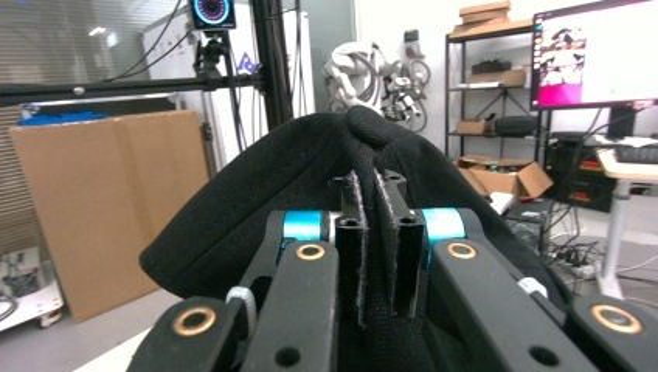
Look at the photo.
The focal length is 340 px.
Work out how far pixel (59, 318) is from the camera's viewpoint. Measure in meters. 1.640 m or so.
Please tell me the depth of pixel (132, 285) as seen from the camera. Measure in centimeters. The depth is 166.6 cm.
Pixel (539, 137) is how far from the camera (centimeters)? Pixel (539, 137) sits about 247.1 cm away.
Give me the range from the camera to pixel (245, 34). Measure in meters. Around 1.674 m.
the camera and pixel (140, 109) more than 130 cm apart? Yep
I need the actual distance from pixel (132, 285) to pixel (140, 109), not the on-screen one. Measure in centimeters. Estimated: 90.8 cm.
